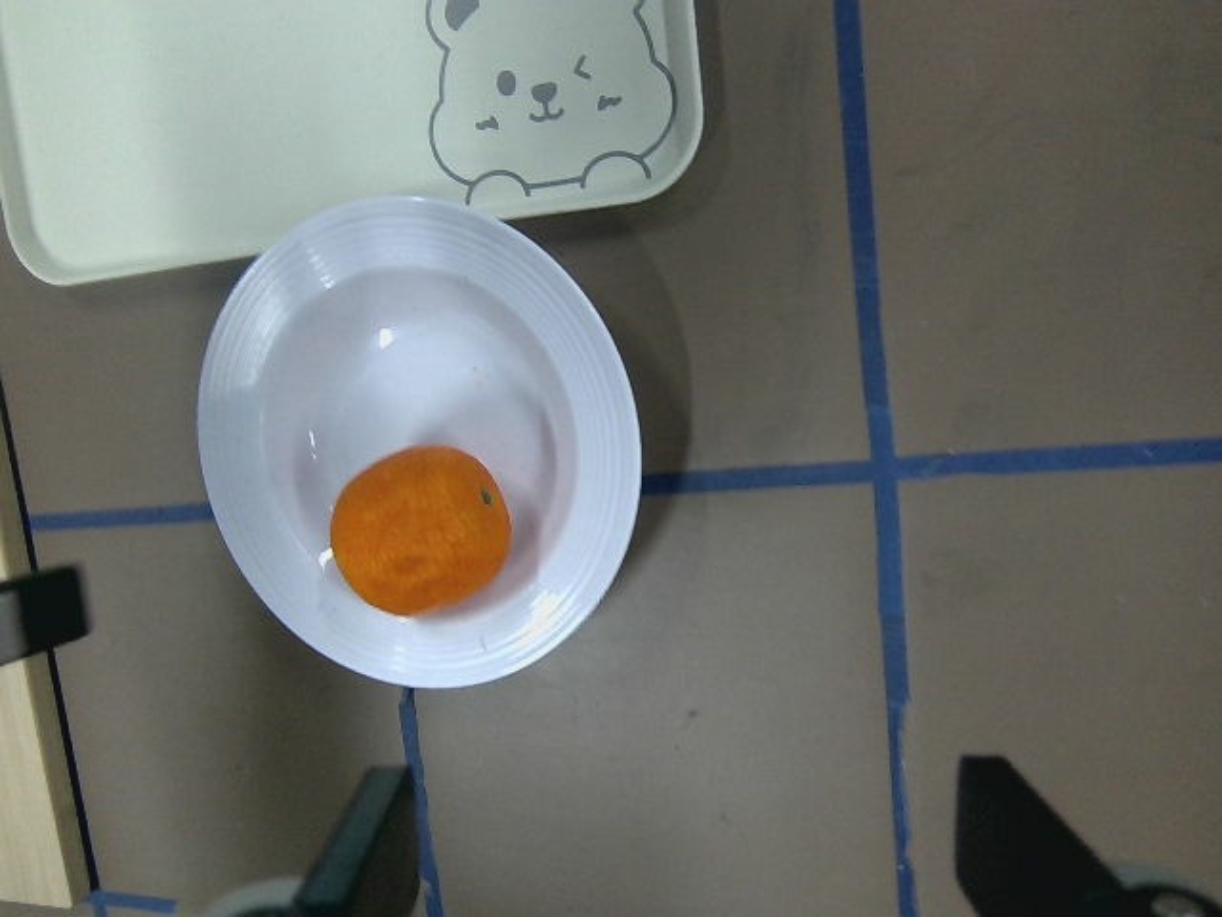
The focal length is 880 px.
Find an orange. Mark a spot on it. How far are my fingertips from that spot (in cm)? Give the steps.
Where the fingertips would meet: at (682, 784), depth: about 16.0 cm
Orange: at (422, 526), depth: about 36.5 cm
Forward = object depth - fingertip depth = 36.5 - 16.0 = 20.5 cm
Right of the fingertips: about -9.3 cm
Down from the fingertips: about -3.0 cm
Total distance = sqrt(forward^2 + right^2 + down^2) = sqrt(20.5^2 + (-9.3)^2 + (-3.0)^2) = 22.7 cm
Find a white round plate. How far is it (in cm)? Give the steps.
Position in the image: (401, 323)
Edge pixels: (419, 199), (419, 684)
Size in pixels = 684 - 199 = 485 px
Physical size: about 22.2 cm
Distance = focal length * physical size / size in pixels = 880 * 22.2 / 485 = 40.3 cm
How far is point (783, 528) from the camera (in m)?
0.389
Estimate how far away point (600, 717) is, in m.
0.429
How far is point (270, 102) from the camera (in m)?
0.426
